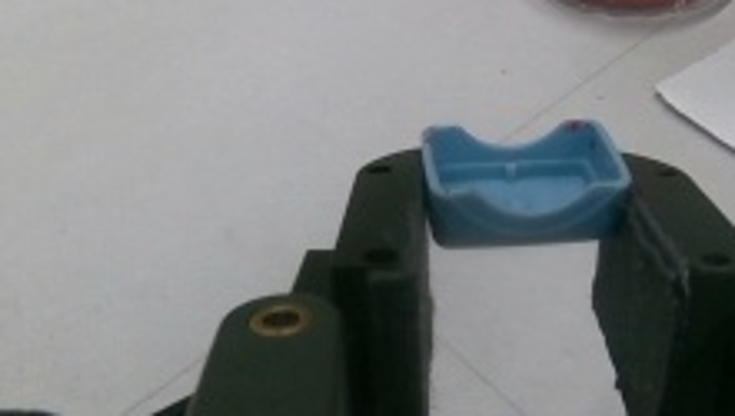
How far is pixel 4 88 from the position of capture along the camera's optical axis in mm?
260

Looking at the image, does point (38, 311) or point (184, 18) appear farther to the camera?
point (184, 18)

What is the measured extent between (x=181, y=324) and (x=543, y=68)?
136mm

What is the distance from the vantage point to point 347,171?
21.6cm

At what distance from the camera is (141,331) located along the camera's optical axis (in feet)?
0.62

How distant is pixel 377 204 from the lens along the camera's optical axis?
0.10 metres

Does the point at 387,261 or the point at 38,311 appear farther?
the point at 38,311

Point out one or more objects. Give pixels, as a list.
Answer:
- blue cap [523,184]

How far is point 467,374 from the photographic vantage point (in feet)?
0.55

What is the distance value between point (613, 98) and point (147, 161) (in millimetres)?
143

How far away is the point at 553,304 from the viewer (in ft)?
0.58

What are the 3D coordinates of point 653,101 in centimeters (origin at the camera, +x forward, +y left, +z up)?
(21.8, -8.8, 3.3)

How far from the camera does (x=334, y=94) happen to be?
0.24 metres

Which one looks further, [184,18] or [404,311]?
[184,18]

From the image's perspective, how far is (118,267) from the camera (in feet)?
0.67

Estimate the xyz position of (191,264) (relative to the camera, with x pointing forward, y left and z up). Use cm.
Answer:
(20.0, 4.6, -1.6)

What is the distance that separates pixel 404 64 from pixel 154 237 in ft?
0.32

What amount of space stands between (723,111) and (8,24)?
24.8 cm
